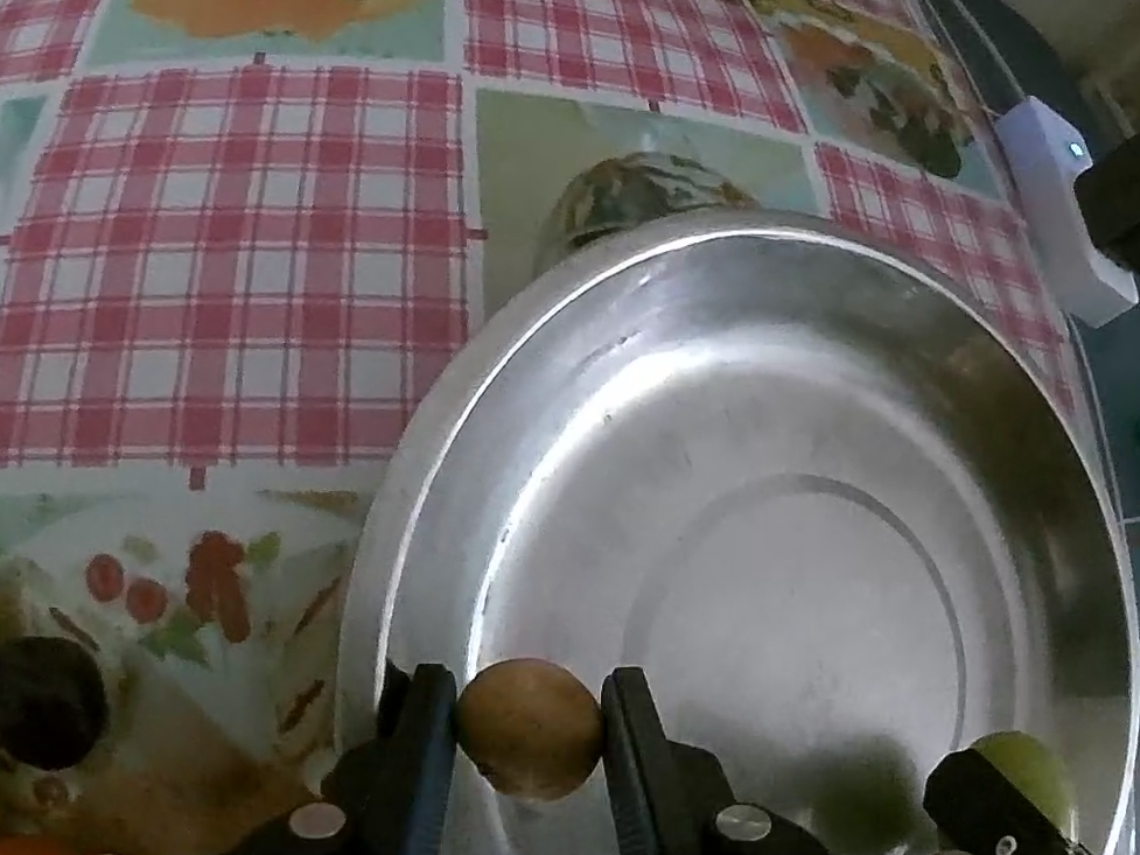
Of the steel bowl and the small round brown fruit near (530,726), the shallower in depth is the small round brown fruit.
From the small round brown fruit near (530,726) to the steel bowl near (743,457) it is 9.9 cm.
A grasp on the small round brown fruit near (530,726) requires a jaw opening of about 2.5 cm.
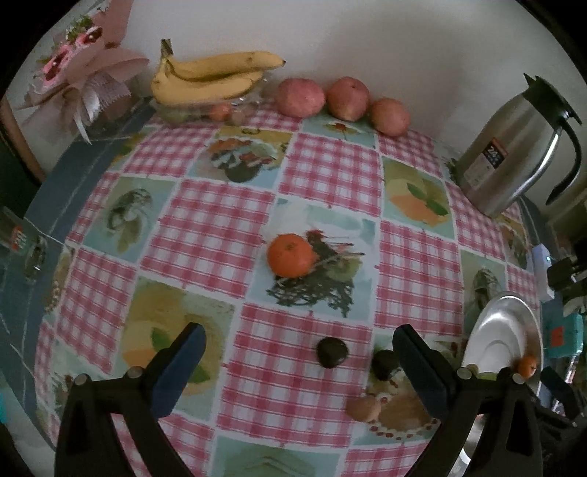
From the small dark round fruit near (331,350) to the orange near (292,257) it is 8.3 cm.
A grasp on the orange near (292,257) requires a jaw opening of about 4.1 cm.
